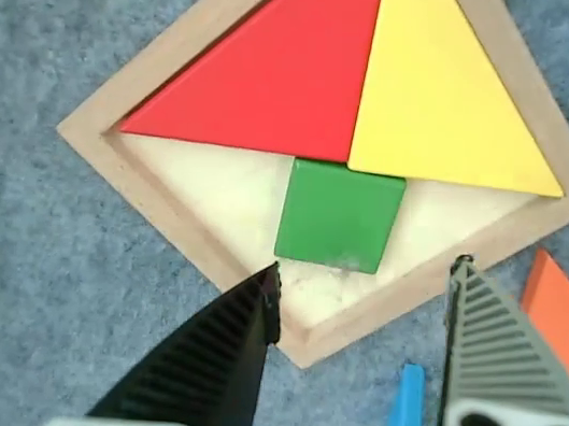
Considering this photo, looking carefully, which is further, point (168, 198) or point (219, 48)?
point (168, 198)

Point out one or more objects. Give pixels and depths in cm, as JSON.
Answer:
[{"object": "wooden tray", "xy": [147, 190], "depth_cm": 15.7}]

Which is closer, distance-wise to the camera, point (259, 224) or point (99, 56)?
point (99, 56)

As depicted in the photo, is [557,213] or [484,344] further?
[557,213]

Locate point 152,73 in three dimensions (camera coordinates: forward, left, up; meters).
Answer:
(0.138, 0.037, 0.039)

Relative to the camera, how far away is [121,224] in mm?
171

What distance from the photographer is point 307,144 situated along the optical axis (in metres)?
0.144

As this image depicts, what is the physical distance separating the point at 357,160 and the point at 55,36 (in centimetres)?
9.4

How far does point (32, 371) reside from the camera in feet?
0.671

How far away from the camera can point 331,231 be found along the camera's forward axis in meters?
0.158

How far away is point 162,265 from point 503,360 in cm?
12.4

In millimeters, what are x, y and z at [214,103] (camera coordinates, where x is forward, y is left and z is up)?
(140, 20, 31)

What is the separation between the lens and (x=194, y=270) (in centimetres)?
17.9

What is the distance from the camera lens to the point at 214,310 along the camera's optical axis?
0.359 ft

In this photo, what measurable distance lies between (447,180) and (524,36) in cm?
4.6

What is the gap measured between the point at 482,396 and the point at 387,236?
82 millimetres

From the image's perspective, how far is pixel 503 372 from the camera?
0.273 ft

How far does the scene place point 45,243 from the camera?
0.577ft
